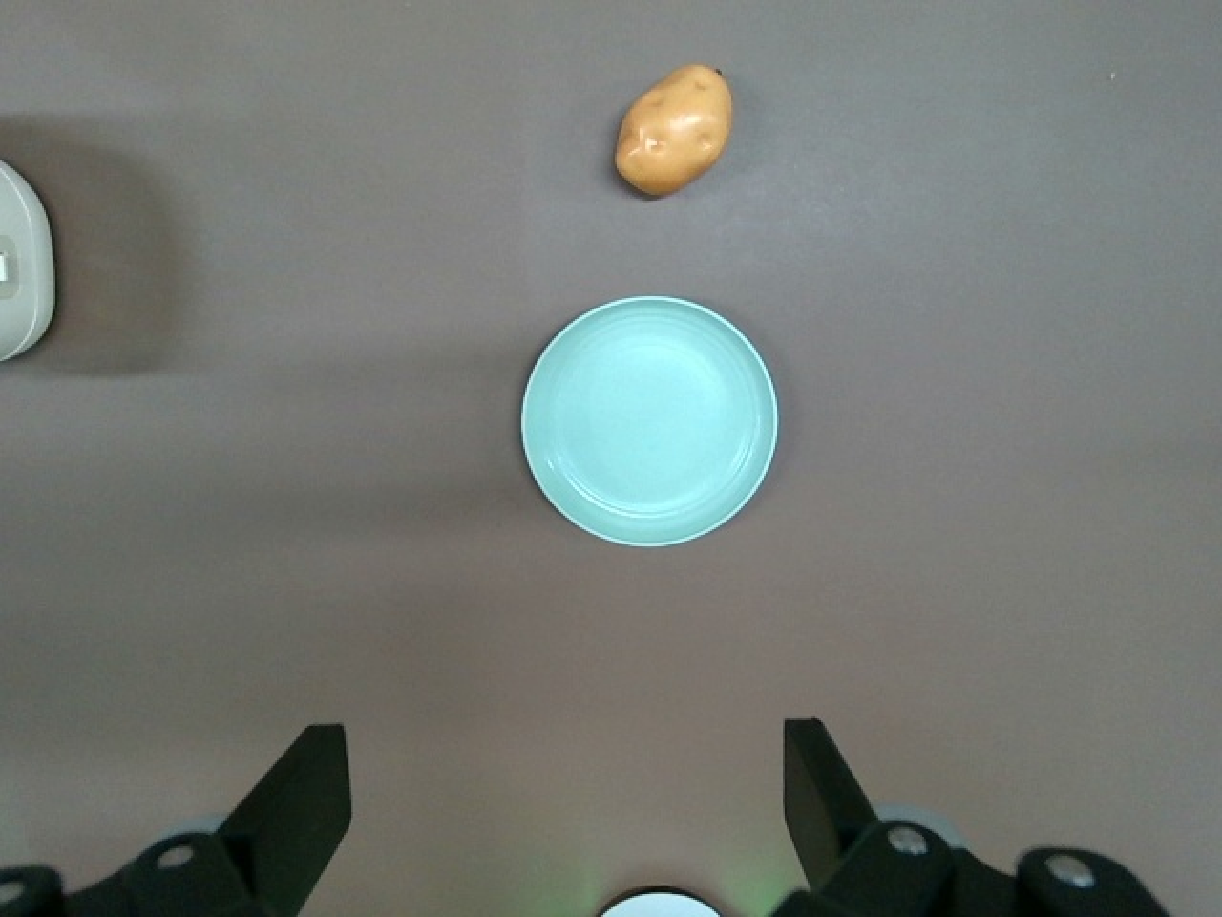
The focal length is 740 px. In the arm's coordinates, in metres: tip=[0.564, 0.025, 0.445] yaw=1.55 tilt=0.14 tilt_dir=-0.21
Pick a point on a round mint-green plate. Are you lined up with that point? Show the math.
Round mint-green plate: at (652, 400)
Spot straight below the gripper: (622, 382)
Gap right in the picture: about 0.022 m
Gap up in the picture: about -0.015 m
Picture right, in the arm's axes = (cos(yaw), sin(yaw)) = (cos(1.55), sin(1.55)) = (0.021, 1.000)
Picture up, in the arm's axes = (-sin(yaw), cos(yaw)) = (-1.000, 0.021)
Move = gap right * picture right + gap up * picture up = 0.022 * (0.021, 1.000) + (-0.015) * (-1.000, 0.021) = (0.015, 0.022) m
Target = tip + move = (0.564, 0.025) + (0.015, 0.022) = (0.579, 0.047) m
Distance to move = sqrt(0.015^2 + 0.022^2) = 0.027 m
Lined up (within 0.02 m)? 0.027 >= 0.02, so no
